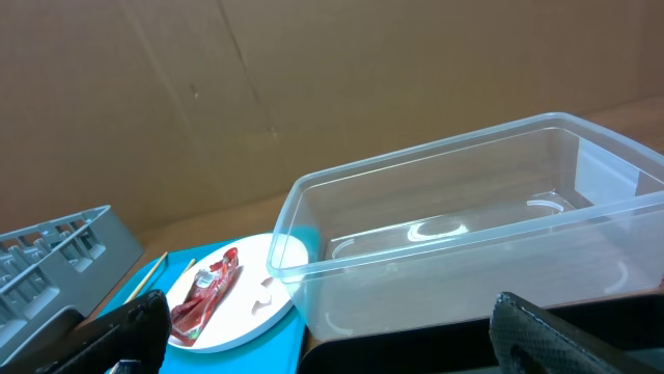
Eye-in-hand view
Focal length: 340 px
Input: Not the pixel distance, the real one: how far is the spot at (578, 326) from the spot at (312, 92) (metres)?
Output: 0.468 m.
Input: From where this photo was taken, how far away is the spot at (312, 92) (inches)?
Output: 22.4 in.
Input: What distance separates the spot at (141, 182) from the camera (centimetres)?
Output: 66.1 cm.
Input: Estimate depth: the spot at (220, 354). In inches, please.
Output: 13.3 in.
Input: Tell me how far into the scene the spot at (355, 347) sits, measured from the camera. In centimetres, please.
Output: 25.7 cm.
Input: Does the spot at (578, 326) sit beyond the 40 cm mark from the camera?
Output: No.
